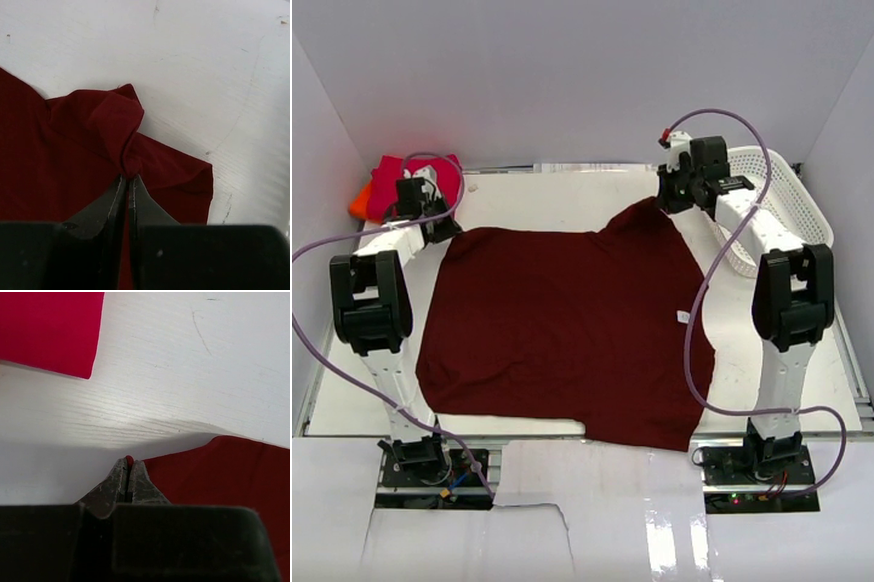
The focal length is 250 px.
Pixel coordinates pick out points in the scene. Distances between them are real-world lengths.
Find the distance between the spot at pixel (41,137) and the spot at pixel (196,5). Reply in plain English. Measured point to point, the spot at pixel (41,137) and the spot at pixel (196,5) are 22.2 centimetres apart.
20 centimetres: is the spot at pixel (160,10) farther than that from the camera? Yes
Where along the depth axis is the spot at pixel (187,190), counting from the camera? Reply in plain English. Relative to the camera, the spot at pixel (187,190) sits at a depth of 26.0 centimetres.
